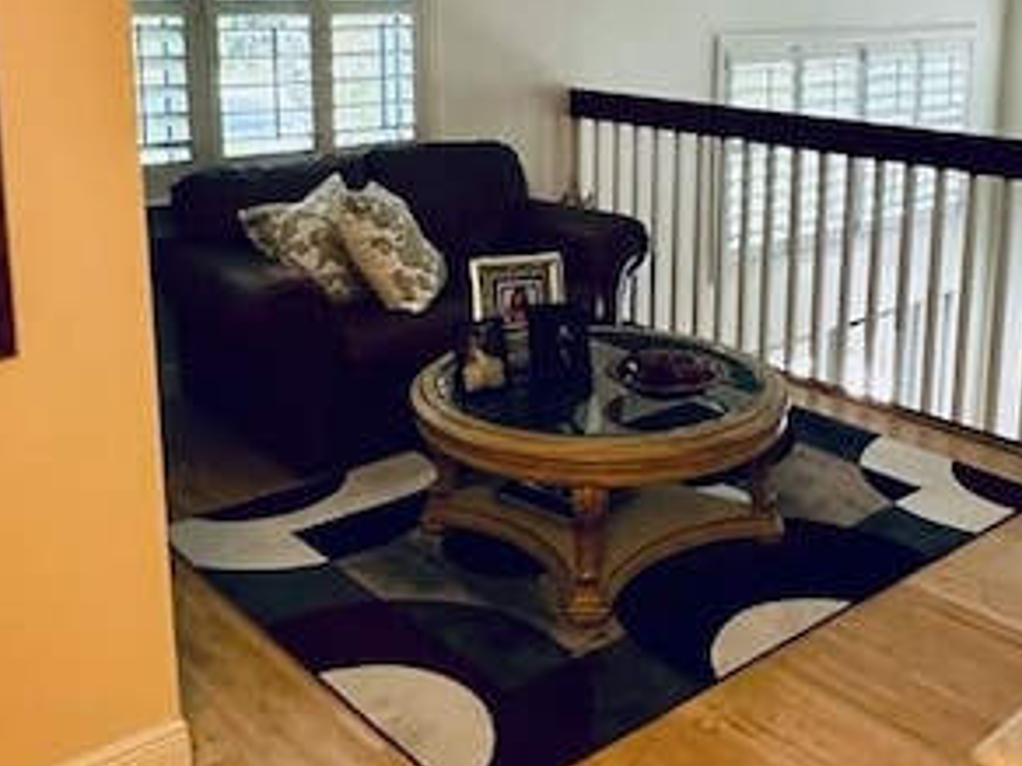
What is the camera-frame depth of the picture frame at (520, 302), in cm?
320.3
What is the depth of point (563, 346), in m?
3.100
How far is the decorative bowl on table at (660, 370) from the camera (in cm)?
315.4
